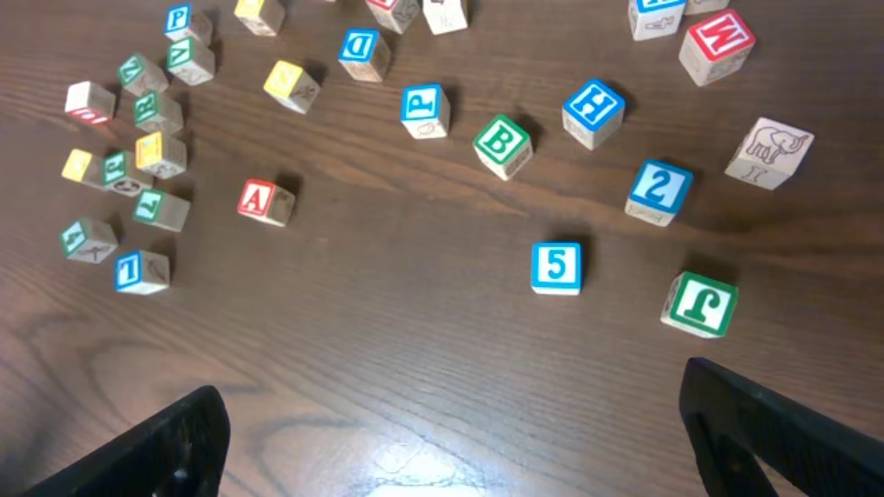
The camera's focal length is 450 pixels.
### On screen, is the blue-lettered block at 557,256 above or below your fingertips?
above

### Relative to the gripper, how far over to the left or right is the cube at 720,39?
7.1 inches right

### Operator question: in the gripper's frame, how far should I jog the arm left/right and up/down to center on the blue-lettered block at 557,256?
2.9 inches right / 2.1 inches down

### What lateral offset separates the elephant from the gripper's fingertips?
7.8 inches right

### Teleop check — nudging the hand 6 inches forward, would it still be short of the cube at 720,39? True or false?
true

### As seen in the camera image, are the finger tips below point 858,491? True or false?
false

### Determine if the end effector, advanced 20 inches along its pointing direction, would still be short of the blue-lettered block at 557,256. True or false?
false

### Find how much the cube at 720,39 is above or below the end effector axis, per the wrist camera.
2.9 inches up

